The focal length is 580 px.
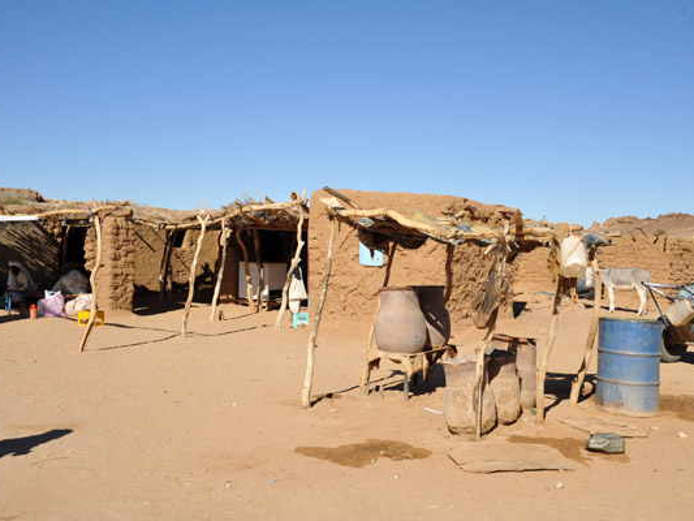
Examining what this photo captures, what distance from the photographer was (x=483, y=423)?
17.5 feet

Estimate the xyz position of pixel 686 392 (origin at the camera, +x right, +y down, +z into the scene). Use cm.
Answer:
(425, 165, 724)

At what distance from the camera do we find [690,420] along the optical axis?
5960mm

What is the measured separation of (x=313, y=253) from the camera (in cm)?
1141

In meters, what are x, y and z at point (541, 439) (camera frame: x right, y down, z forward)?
(1.76, 1.62, 5.26)

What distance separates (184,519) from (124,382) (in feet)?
14.4

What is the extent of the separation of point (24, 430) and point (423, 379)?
432 centimetres

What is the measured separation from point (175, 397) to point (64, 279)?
9062 mm

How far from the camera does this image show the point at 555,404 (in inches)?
256

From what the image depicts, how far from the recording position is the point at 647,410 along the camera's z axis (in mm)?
6013

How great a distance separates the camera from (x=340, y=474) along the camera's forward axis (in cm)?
446

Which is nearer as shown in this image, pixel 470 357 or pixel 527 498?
pixel 527 498

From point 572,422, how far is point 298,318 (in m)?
7.44

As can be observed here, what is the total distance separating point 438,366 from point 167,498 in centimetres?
568

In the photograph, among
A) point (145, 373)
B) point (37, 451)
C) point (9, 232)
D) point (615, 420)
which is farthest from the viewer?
point (9, 232)

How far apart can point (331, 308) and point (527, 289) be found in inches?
380

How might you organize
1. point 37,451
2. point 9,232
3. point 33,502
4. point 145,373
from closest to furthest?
1. point 33,502
2. point 37,451
3. point 145,373
4. point 9,232

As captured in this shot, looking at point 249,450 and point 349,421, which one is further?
point 349,421

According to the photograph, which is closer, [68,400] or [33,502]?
[33,502]

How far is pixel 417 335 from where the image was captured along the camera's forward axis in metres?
6.47

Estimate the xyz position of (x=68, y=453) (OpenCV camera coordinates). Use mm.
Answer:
(-2294, 1592, 4833)

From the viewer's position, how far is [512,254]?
5937mm

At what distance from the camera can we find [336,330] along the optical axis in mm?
11175
